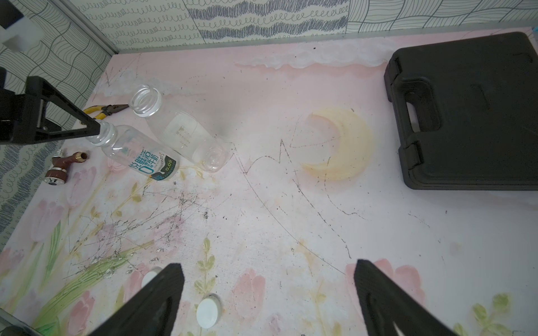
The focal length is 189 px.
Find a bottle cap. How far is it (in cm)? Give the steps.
Position in the image: (206, 314)
Edge pixels: (200, 302), (218, 320)
Size in pixels = √((218 - 200)² + (320 - 302)²) = 25 px
True size ≈ 4.0 cm
Depth = focal length × true size / size in pixels = 189 × 4.0 / 25 = 30.2 cm
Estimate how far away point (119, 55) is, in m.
0.657
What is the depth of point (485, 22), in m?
0.404
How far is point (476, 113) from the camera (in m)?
0.271
